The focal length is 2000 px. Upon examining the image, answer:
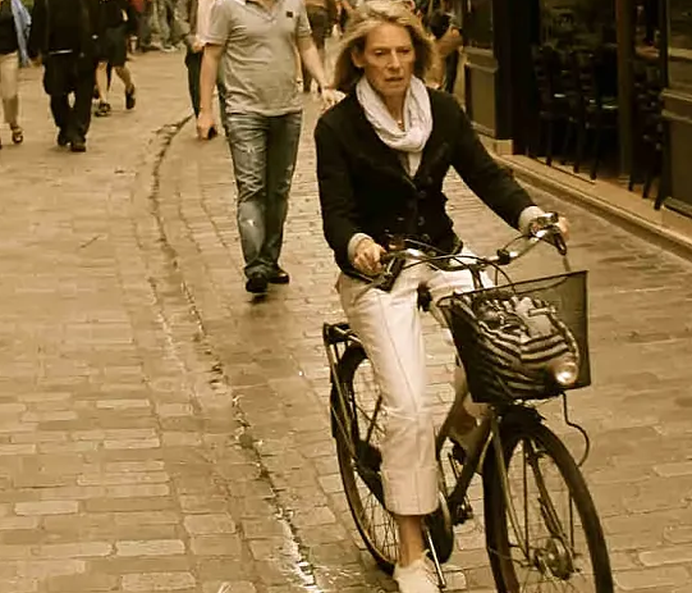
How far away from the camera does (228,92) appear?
34.2ft

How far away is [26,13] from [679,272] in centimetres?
910

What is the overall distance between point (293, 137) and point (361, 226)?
507cm

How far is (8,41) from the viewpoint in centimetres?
1776

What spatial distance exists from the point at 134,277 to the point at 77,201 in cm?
333

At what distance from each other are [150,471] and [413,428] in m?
2.10

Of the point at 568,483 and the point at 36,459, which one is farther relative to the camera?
the point at 36,459

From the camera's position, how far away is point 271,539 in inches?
247

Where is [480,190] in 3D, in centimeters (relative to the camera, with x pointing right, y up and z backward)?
(37, 29, -555)

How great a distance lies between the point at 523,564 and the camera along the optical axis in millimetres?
4944

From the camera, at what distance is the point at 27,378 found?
8594 millimetres

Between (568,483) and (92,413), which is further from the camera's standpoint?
(92,413)

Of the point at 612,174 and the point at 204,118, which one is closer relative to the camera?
the point at 204,118

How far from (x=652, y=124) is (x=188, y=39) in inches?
346

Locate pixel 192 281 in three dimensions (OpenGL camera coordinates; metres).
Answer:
(-0.85, 0.08, -11.07)

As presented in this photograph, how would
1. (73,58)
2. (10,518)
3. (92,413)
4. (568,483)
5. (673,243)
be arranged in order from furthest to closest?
(73,58) > (673,243) > (92,413) > (10,518) > (568,483)

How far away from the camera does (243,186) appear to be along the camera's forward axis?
34.1 ft

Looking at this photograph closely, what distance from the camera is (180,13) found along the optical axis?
24.3 m

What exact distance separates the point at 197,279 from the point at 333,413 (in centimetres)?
509

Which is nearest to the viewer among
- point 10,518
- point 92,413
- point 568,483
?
point 568,483

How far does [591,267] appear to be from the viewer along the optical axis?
431 inches

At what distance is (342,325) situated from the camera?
592 cm

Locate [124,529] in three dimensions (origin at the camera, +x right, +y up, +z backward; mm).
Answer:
(-701, -737, -6380)
